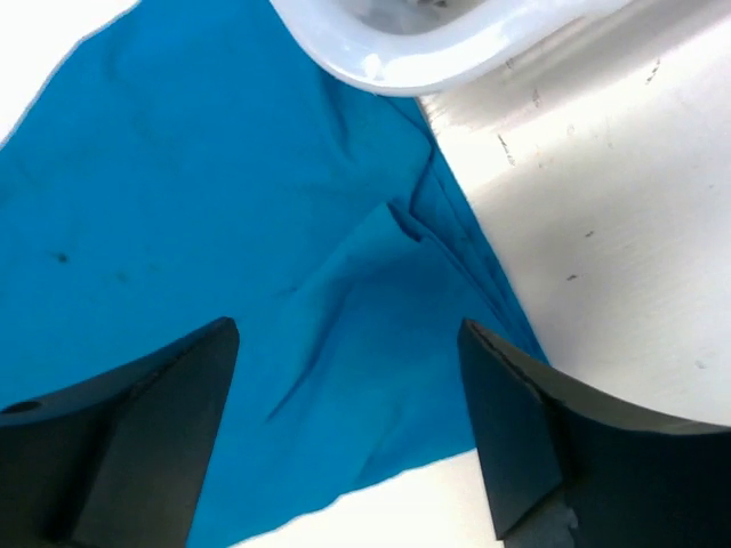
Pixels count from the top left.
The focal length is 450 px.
Please report the distance between the lens and pixel column 134, row 137. Answer in millimetres. Write numbers in words.
two hundred fifty-one millimetres
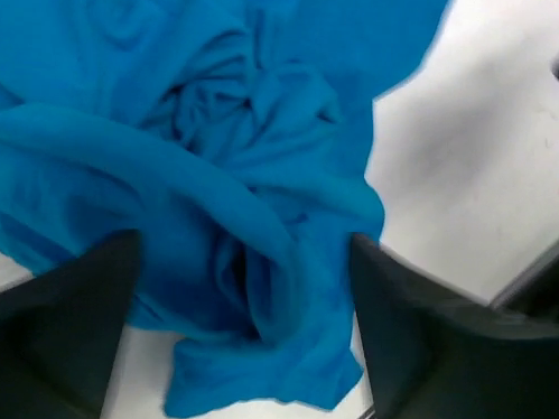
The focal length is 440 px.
Please report the distance between the lens and pixel column 391, row 308. Answer in millimetres. Write numbers in words.
one hundred millimetres
